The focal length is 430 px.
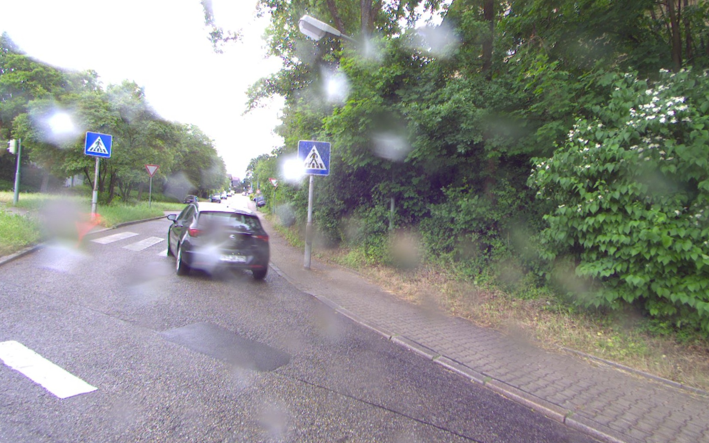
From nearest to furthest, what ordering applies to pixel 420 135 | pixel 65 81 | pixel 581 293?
pixel 581 293
pixel 420 135
pixel 65 81

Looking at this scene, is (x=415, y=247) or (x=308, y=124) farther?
(x=308, y=124)

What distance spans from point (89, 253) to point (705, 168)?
11342 millimetres

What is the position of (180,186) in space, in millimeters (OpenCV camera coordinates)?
(-28959, -5525, 71948)

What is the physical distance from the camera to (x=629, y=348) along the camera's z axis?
5.54 meters

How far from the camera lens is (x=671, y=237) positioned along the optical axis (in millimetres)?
5312

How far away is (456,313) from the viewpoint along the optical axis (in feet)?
24.1

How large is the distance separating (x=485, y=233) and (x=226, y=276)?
5285 mm

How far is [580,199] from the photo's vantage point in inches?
250

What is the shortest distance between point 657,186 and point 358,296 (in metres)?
4.93

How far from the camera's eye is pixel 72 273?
745cm

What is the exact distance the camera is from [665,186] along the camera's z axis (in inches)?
213

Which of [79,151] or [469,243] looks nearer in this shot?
[469,243]

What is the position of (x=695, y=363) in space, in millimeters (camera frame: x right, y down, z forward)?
(4119, 1651, 5133)

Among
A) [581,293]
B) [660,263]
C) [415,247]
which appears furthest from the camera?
[415,247]

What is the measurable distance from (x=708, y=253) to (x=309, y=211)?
12339mm

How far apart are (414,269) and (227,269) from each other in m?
4.29

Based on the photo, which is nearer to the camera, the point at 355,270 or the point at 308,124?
the point at 355,270

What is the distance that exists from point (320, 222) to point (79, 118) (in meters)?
11.5

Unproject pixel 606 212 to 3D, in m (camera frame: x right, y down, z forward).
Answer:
(3.58, -0.13, 6.06)

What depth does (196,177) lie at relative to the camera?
6666 cm

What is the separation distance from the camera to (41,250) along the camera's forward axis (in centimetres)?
926

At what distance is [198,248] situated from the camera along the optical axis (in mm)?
7917
